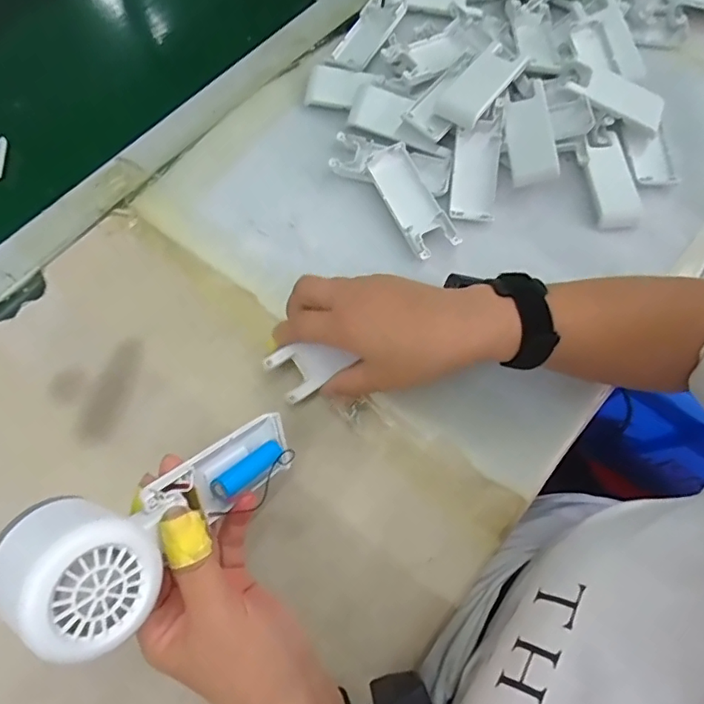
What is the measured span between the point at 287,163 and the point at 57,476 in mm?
311

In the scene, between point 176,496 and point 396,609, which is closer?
point 176,496

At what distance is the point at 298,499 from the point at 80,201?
0.996 ft

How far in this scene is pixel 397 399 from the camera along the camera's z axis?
41.9cm

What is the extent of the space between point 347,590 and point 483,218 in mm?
311

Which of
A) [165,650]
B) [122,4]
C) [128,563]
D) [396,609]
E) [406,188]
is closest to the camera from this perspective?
[128,563]

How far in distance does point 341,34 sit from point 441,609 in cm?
50.8

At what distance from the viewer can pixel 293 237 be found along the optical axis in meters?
0.466

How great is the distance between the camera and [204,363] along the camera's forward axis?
0.416 m

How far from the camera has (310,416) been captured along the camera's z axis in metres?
0.406

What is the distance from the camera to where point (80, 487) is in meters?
0.385

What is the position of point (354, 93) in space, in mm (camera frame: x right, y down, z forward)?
(2, -229, 488)

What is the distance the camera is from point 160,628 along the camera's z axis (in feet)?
0.875

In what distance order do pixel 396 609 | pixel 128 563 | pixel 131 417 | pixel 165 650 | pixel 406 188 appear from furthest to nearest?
pixel 406 188 > pixel 131 417 > pixel 396 609 > pixel 165 650 > pixel 128 563

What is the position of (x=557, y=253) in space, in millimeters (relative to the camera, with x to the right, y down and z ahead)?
(177, -85, 474)

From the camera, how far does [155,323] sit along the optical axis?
42.3 cm

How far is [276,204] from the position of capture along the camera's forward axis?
1.561 feet

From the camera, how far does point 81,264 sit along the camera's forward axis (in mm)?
437

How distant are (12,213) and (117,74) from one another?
19.0 cm

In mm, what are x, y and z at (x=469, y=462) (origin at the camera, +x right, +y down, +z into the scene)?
(86, 81, 403)

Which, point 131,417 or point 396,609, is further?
point 131,417

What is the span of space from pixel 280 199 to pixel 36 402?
251mm

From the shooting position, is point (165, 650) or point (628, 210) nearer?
point (165, 650)
